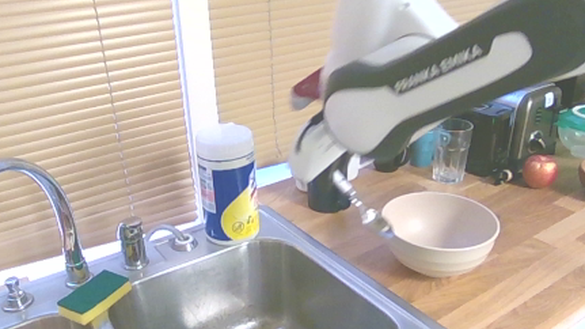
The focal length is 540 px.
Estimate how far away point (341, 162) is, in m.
0.747
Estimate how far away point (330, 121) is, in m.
0.652
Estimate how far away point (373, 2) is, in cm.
52.6
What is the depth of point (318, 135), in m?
0.636
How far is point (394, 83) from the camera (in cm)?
46.5
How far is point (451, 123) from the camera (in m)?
0.449
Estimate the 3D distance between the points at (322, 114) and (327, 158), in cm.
6.7
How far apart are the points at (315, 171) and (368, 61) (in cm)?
16.0
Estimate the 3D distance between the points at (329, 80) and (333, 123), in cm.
5.6
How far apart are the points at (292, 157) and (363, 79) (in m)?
0.186
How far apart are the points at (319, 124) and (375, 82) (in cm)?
15.7
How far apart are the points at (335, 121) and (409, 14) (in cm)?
16.5
